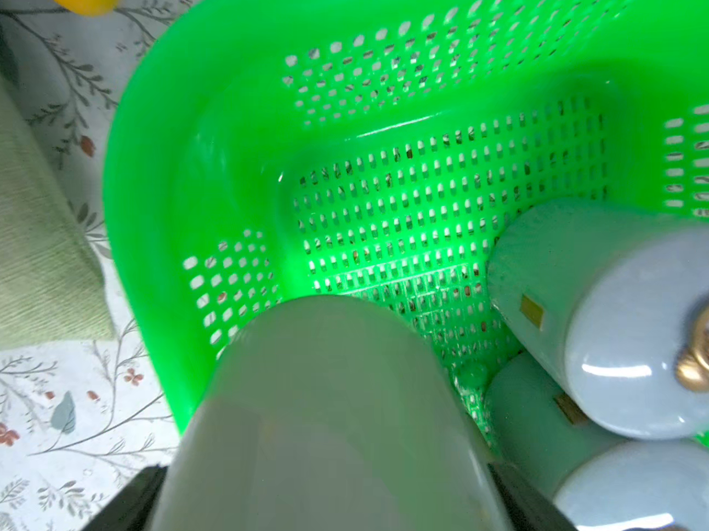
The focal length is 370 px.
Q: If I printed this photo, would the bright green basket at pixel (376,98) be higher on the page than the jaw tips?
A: yes
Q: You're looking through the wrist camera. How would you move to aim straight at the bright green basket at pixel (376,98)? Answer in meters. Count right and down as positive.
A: [0.016, -0.080]
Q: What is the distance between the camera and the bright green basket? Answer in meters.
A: 0.163
